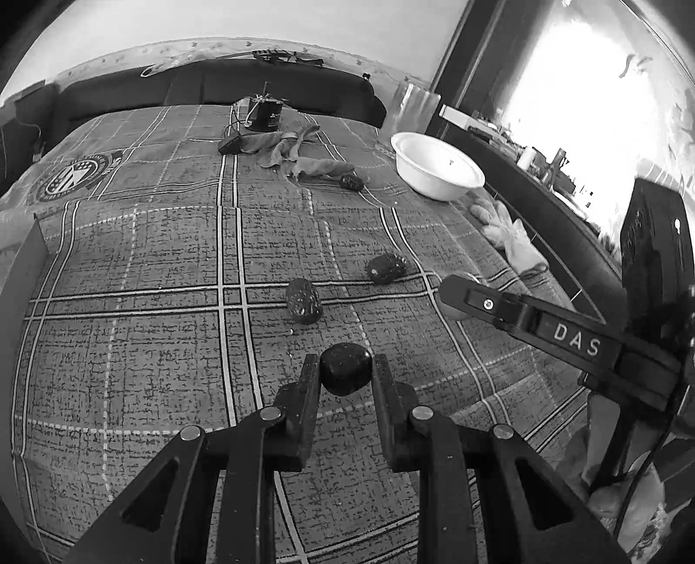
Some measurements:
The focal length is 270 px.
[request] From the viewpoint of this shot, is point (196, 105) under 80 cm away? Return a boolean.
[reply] True
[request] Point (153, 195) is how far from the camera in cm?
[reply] Roughly 19.4 cm
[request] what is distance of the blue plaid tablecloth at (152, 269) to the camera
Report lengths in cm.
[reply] Roughly 14.7 cm
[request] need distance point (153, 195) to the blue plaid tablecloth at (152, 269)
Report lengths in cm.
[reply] Roughly 10.3 cm
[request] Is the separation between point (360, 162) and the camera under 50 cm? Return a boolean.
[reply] True
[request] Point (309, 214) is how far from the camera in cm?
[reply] Roughly 22.9 cm
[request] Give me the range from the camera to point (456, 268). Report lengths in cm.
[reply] Roughly 24.7 cm
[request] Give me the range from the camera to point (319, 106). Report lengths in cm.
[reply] Roughly 102.4 cm
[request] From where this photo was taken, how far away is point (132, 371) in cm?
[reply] Roughly 10.3 cm
